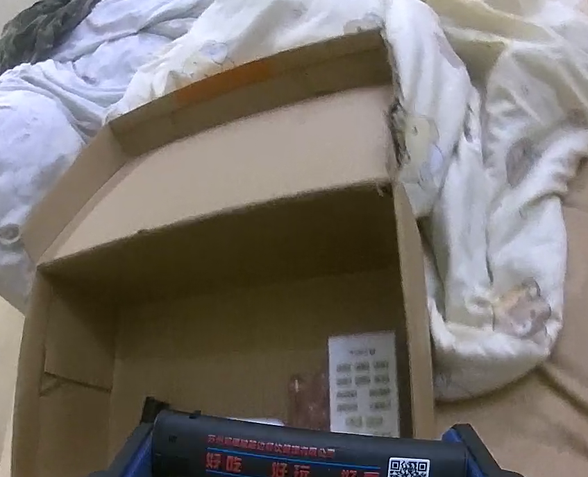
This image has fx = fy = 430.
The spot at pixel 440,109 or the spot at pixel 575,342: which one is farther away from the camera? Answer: spot at pixel 440,109
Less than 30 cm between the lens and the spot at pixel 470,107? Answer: Nope
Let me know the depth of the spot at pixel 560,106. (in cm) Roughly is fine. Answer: 33
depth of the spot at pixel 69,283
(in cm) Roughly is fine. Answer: 33
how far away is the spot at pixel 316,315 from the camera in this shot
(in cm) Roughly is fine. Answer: 30
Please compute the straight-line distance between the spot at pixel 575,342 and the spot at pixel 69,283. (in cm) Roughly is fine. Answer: 39
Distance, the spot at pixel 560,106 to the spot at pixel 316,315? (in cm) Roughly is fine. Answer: 30
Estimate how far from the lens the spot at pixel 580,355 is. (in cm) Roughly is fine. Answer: 23
